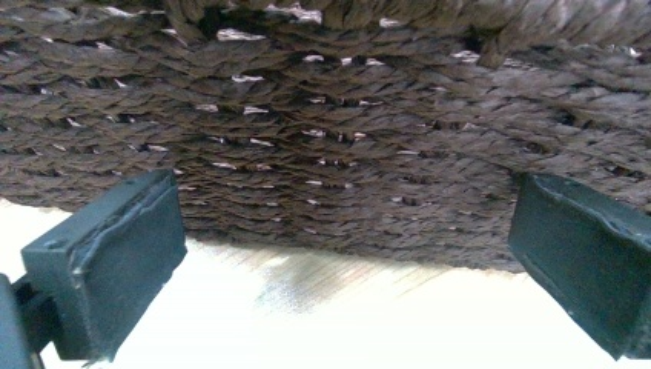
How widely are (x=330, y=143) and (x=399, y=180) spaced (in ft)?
0.091

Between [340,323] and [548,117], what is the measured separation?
108 mm

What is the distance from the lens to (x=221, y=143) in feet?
0.319

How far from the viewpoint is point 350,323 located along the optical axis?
0.462 feet

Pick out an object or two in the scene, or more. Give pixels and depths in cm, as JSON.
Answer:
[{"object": "weave", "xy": [330, 116], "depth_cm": 8.2}]

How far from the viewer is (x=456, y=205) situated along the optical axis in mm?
113

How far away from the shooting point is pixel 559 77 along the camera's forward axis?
0.207 feet

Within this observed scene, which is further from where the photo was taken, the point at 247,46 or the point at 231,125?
the point at 231,125

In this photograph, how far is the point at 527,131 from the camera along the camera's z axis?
7.9 centimetres

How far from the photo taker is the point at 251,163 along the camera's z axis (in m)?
0.104

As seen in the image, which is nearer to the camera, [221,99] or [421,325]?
[221,99]

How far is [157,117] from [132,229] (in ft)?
0.120

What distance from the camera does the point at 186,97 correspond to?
7.9cm

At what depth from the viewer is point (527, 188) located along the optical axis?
8.3cm

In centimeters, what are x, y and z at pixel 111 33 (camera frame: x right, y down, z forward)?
(-4.3, -3.1, 6.7)

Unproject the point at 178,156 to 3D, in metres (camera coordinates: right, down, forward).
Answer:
(-0.046, -0.009, 0.104)

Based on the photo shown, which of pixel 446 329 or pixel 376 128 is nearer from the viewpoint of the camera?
pixel 376 128

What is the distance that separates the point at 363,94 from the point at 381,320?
10.5 cm
